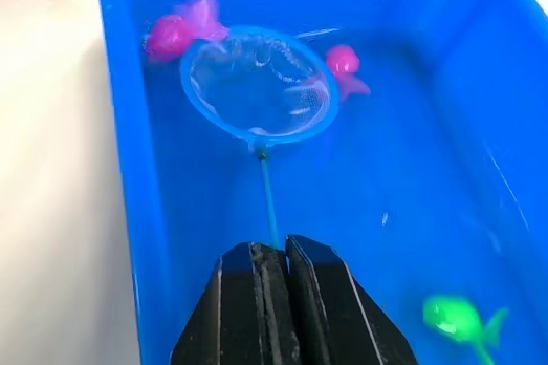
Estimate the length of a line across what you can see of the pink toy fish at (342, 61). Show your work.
True span ≈ 2.7 cm
Edge pixels: (337, 45), (353, 91)
Span in pixels = √((353 - 337)² + (91 - 45)²) = 49 px
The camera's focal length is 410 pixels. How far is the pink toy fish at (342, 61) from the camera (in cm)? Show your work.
Depth = focal length · true span / span in pixels = 410 · 2.7 / 49 = 22.6 cm
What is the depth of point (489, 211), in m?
0.211
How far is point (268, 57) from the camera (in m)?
0.192
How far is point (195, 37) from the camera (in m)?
0.193
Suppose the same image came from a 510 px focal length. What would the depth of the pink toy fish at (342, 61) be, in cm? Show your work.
Depth = focal length · true span / span in pixels = 510 · 2.7 / 49 = 28.1 cm
